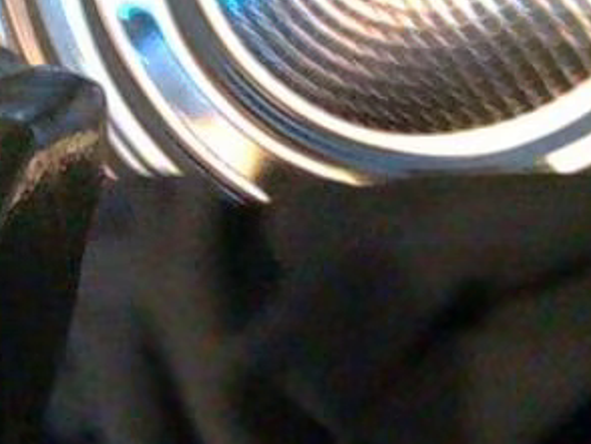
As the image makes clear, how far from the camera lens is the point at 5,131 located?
7.1cm

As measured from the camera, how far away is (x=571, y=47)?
1.585 feet

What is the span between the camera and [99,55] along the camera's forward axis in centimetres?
51.7

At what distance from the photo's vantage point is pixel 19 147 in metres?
0.070

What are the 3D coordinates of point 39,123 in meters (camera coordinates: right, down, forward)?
(-0.024, -0.009, 0.074)

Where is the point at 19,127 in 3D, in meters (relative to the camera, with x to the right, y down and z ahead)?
(-0.025, -0.009, 0.072)

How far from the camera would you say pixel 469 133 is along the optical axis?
0.509 metres

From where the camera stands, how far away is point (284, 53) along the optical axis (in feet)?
1.707

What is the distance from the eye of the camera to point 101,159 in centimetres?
8.9

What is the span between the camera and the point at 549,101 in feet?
1.622

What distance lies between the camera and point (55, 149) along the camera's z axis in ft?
0.246
